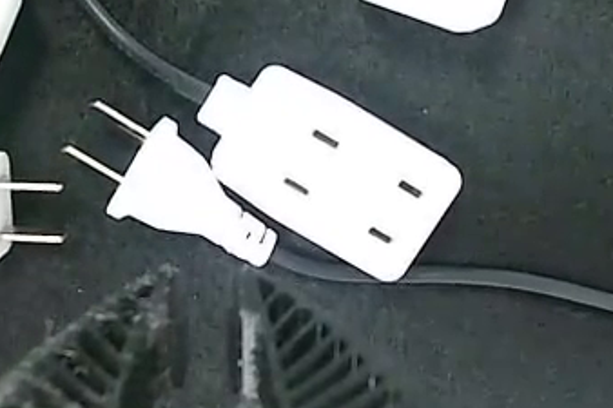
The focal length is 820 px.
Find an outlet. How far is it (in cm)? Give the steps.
Location: (358, 189)
Edges: (209, 98), (431, 232)
Apparent span = √((431 − 209)² + (232 − 98)²) = 259 px
Actual span ≈ 5.6 cm
Distance = focal length × actual span ÷ apparent span = 820 × 5.6 ÷ 259 = 17.7 cm
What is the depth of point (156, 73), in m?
0.185
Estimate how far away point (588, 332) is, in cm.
19.9
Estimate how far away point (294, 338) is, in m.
0.116
